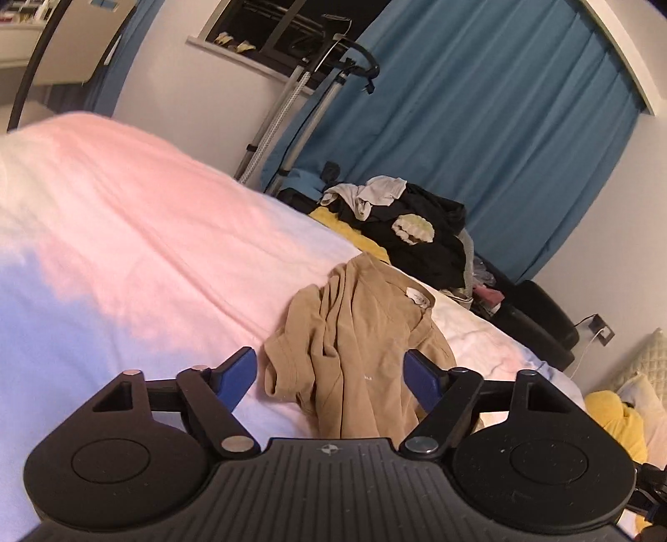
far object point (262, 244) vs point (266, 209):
point (266, 209)
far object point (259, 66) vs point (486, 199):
point (486, 199)
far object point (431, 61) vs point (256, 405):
point (431, 61)
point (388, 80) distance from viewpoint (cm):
118.6
